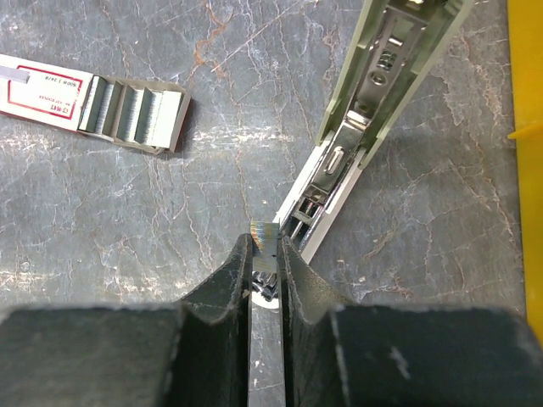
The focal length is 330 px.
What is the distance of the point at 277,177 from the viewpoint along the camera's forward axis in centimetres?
20.1

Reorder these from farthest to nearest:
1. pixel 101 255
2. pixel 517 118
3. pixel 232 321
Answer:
pixel 101 255, pixel 517 118, pixel 232 321

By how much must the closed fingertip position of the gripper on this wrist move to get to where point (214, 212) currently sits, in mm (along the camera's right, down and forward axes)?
(-32, -13, 54)

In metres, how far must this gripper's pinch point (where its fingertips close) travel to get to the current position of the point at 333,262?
0.06

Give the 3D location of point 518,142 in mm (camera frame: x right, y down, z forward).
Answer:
(136, -34, 179)

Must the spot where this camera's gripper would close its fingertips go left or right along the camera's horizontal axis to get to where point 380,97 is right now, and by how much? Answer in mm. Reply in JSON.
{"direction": "right", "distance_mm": 46}

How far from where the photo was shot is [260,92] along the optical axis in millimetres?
207

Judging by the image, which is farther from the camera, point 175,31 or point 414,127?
point 175,31

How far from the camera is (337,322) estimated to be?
0.129ft

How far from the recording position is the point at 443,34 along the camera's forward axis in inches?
3.90

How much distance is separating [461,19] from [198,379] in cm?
11.3

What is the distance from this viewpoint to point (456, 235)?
0.610 ft

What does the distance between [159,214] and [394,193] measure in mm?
143

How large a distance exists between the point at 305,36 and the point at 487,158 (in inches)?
5.14

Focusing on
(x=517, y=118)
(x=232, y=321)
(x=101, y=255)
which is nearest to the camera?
(x=232, y=321)

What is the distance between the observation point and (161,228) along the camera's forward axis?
0.21 meters

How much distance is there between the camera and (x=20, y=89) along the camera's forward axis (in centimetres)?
20.7

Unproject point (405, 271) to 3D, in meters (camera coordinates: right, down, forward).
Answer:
(0.077, 0.039, 0.188)

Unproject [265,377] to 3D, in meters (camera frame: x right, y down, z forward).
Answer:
(-0.003, 0.101, 0.192)

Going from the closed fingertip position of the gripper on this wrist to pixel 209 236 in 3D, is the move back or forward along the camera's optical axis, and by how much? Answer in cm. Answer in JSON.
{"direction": "forward", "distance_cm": 5.4}

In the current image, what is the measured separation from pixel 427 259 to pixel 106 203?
0.651 ft

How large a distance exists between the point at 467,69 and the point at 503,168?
61 mm

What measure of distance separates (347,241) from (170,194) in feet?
0.37

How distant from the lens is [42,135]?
0.22 metres

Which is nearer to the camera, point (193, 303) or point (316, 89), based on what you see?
point (193, 303)

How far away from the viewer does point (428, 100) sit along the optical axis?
0.637 feet

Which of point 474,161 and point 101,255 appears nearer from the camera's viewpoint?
point 474,161
